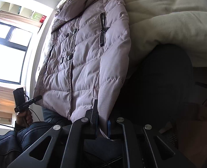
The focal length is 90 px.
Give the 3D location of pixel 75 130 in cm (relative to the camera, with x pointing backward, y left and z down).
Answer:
(-6.4, 2.3, 3.9)

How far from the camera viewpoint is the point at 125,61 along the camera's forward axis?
0.319ft

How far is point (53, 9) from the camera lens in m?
1.25

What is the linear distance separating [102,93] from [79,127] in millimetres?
45

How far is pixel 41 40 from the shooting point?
115.4 centimetres

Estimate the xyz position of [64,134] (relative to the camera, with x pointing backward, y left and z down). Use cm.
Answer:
(-6.4, 3.4, 4.4)

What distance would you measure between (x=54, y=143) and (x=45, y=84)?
375mm

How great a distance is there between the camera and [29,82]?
3.972 feet

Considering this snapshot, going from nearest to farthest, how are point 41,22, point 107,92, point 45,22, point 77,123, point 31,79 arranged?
point 77,123, point 107,92, point 31,79, point 45,22, point 41,22

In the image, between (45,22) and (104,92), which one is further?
(45,22)

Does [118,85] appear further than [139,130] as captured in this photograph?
Yes

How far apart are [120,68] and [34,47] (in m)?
2.09

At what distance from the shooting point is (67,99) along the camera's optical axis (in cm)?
22.7

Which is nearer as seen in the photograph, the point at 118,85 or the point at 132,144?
the point at 132,144

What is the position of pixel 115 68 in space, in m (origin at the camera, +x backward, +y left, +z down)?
(-0.098, -0.014, -0.017)

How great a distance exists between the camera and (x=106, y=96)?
94 millimetres

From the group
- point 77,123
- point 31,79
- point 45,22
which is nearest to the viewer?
point 77,123

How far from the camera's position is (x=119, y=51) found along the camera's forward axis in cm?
10.0

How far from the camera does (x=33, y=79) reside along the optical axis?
1151 mm

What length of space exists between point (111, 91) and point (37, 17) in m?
2.82

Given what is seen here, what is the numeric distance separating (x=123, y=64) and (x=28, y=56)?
2.57 m

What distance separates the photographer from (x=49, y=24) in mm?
1245
